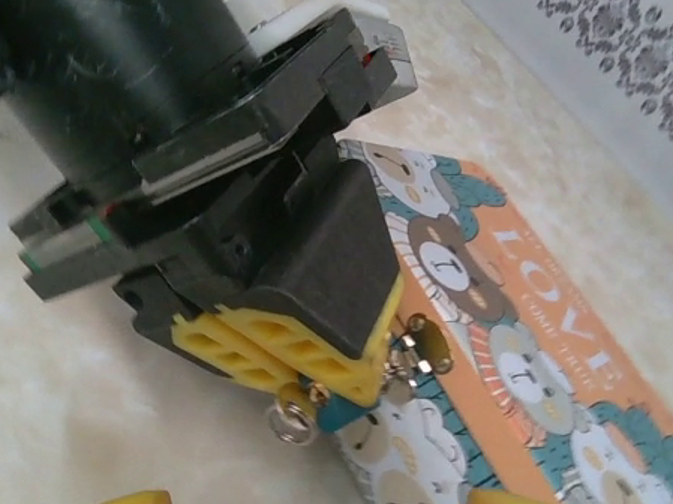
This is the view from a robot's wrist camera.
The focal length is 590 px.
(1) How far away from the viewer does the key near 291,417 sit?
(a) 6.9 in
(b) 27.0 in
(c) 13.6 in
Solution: (a)
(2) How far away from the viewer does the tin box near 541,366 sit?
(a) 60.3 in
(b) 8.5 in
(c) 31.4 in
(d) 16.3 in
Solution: (b)
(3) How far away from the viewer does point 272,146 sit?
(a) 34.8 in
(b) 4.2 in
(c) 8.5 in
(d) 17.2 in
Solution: (b)
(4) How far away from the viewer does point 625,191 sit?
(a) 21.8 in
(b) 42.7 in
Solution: (a)
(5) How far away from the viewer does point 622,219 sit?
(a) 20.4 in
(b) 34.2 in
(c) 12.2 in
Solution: (a)
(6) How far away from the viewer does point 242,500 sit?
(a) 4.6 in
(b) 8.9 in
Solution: (b)
